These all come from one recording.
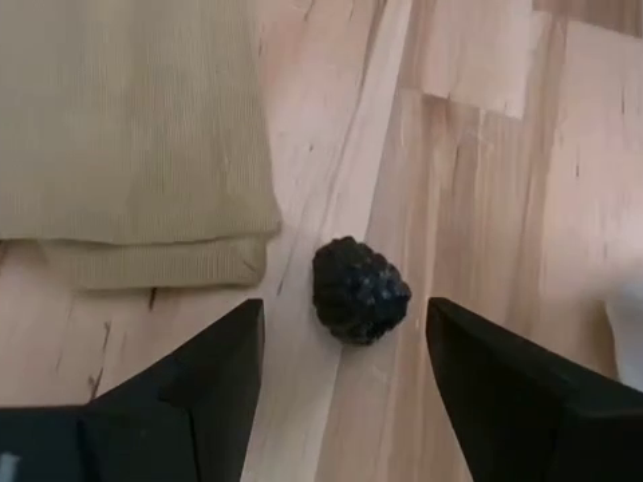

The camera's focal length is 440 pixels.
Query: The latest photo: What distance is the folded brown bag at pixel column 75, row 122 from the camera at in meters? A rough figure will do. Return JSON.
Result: {"estimate_m": 0.12}
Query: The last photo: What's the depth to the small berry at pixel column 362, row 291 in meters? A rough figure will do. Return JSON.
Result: {"estimate_m": 0.10}
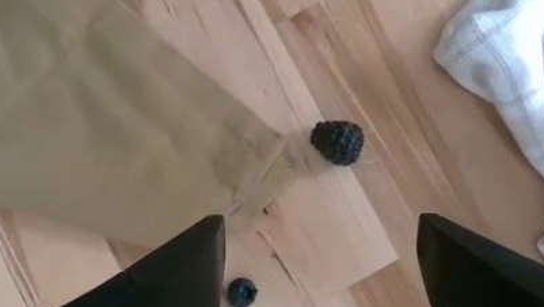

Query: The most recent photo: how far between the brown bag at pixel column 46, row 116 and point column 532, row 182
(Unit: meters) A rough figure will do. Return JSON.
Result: {"estimate_m": 0.26}
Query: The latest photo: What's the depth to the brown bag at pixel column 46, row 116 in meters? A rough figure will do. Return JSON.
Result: {"estimate_m": 0.23}
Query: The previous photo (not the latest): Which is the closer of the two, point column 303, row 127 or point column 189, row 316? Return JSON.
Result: {"estimate": "point column 189, row 316"}
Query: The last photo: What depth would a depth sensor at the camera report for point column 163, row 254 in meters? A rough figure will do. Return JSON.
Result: {"estimate_m": 0.08}
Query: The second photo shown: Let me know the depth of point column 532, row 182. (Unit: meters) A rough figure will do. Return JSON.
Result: {"estimate_m": 0.24}
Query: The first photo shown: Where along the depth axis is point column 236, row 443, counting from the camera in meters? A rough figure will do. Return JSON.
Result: {"estimate_m": 0.08}
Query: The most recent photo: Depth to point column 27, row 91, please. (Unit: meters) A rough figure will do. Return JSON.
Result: {"estimate_m": 0.23}
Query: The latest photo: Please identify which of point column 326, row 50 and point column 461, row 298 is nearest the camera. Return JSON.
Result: {"estimate": "point column 461, row 298"}
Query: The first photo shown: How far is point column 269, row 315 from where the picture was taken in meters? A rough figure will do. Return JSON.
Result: {"estimate_m": 0.12}
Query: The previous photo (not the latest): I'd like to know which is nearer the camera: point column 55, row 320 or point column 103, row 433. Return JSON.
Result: {"estimate": "point column 103, row 433"}
